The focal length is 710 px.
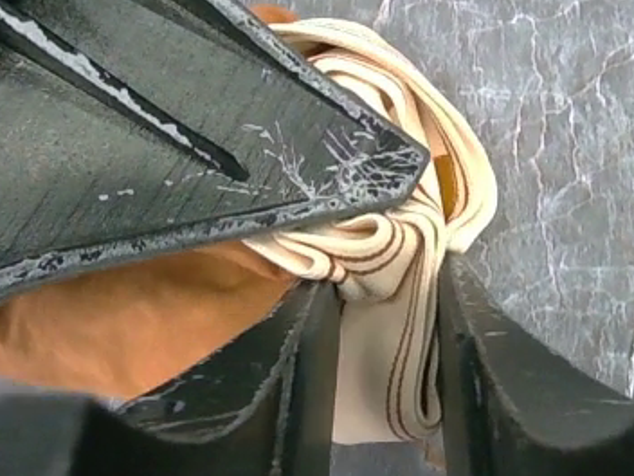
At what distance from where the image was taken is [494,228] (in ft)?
0.503

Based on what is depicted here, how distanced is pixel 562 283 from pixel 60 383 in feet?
0.387

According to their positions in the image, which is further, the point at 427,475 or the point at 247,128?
the point at 427,475

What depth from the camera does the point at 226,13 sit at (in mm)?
120

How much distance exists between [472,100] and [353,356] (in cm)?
6.3

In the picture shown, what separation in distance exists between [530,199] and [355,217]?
0.043 meters

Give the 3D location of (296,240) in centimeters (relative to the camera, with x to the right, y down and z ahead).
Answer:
(-0.4, 0.0, 13.2)

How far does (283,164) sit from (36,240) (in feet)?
0.136

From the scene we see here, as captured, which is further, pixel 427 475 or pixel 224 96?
pixel 427 475

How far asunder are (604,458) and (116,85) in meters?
0.097

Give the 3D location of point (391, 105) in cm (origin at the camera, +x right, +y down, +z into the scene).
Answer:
(1.5, -2.7, 14.2)

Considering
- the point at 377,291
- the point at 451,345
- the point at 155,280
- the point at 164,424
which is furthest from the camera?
the point at 155,280

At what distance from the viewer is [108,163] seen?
0.120 metres

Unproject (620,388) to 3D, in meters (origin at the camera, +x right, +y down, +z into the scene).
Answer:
(0.061, 0.030, 0.139)

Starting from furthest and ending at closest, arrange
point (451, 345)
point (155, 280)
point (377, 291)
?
point (155, 280) → point (377, 291) → point (451, 345)

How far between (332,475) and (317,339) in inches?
2.85

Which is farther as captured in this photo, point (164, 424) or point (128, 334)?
point (128, 334)

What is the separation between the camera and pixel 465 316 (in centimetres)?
10.6

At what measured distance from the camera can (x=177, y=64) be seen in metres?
0.123

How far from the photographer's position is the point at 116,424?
0.139ft

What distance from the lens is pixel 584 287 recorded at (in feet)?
0.470

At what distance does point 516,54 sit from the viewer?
153 millimetres

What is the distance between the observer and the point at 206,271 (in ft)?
0.519
